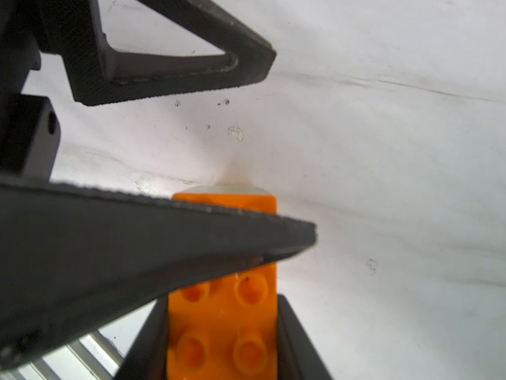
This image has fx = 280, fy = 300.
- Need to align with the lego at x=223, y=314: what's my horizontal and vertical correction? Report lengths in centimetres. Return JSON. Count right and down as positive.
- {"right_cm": 0.0, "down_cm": -1.7}
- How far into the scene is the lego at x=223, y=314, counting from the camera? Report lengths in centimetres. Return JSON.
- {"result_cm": 7.7}
